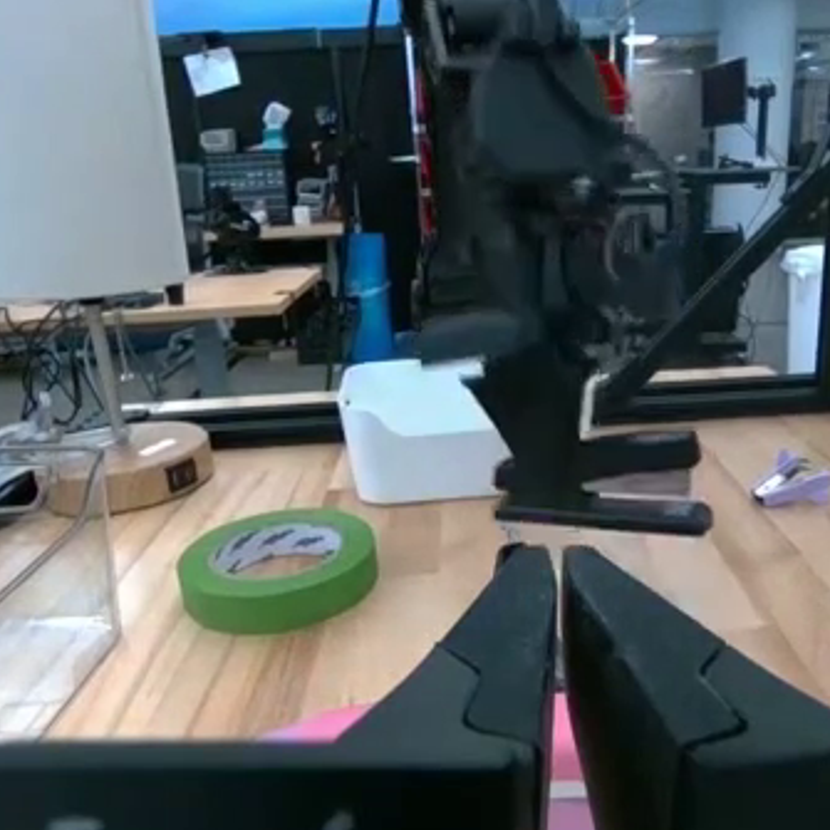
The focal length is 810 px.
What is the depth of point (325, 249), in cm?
405.2
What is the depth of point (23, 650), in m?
0.45
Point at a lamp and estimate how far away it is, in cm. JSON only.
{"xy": [38, 60], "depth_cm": 52.1}
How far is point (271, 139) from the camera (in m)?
4.54
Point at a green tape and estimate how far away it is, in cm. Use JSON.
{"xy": [236, 603], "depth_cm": 45.0}
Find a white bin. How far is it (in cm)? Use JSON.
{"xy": [803, 303], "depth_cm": 83.5}
